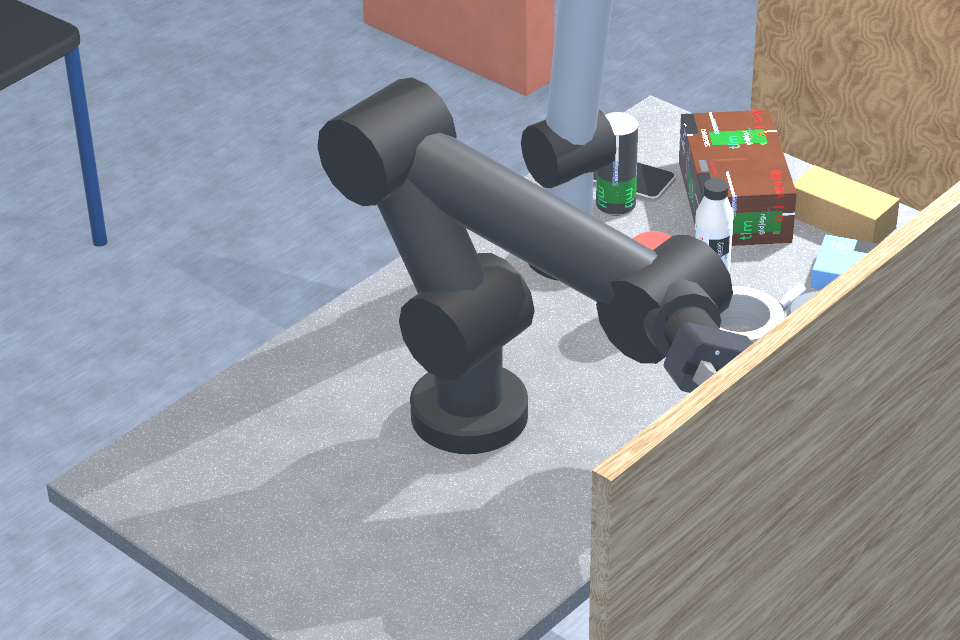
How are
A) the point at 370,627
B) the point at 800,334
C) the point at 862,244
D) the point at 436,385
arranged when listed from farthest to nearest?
the point at 862,244 > the point at 436,385 > the point at 370,627 > the point at 800,334

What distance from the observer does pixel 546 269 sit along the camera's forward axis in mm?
2406

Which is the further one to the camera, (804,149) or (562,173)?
(804,149)

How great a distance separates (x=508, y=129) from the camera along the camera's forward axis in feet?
14.601

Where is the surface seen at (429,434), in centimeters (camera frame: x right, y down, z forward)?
(-5.8, 13.2, 250.4)

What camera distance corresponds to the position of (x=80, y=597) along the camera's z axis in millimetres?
3391

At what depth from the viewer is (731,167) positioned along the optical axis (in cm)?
282.8

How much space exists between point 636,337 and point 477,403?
0.212 metres

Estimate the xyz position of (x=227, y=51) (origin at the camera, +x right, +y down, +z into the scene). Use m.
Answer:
(-0.549, -0.584, 4.720)

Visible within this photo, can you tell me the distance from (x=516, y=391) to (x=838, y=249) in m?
0.502

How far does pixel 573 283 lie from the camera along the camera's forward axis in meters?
2.405

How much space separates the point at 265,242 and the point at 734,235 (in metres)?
1.525

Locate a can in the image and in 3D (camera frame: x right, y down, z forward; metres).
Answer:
[620,170], at (0.184, -0.195, 2.834)

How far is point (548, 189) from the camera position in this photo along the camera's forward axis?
107.14 inches

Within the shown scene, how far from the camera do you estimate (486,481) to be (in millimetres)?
2467

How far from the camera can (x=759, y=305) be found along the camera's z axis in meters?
2.656

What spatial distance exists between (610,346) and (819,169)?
430 millimetres

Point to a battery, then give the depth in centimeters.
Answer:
[792, 295], 271.5 centimeters
